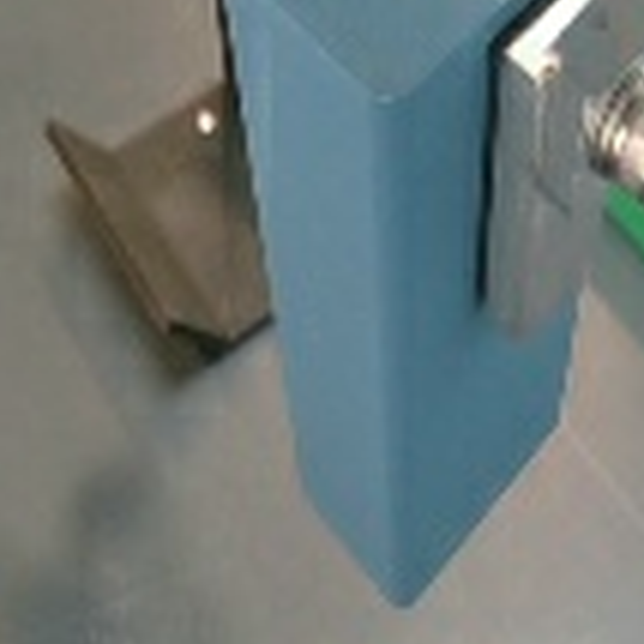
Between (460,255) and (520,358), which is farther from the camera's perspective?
(520,358)

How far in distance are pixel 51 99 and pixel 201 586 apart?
250 mm

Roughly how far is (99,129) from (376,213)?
1.420 feet

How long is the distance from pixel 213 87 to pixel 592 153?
1.423ft

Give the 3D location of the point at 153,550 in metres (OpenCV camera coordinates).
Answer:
(-0.069, 0.072, 0.395)

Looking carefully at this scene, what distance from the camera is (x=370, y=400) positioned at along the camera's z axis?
5.50 inches

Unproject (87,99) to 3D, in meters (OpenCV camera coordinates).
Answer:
(-0.129, -0.092, 0.534)

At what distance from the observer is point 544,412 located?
0.183 metres

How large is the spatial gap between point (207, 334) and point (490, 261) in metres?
0.306

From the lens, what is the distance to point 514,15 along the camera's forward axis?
10.8cm

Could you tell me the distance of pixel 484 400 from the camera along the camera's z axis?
0.157 metres

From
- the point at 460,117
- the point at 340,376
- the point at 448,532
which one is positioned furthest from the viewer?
the point at 448,532

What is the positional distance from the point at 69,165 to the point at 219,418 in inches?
4.65

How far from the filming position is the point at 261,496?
1.325 ft

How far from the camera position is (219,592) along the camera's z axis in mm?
384

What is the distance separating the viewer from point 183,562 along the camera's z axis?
39.2cm

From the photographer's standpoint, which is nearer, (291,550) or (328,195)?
(328,195)

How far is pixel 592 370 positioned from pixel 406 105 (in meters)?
0.345

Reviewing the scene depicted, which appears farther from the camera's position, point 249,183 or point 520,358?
point 249,183

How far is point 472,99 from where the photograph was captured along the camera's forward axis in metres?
0.111

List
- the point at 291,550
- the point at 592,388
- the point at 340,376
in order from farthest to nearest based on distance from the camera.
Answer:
the point at 592,388 > the point at 291,550 > the point at 340,376

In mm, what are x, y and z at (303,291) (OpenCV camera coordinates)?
(-2, -3, 140)

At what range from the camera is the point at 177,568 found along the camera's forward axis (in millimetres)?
390
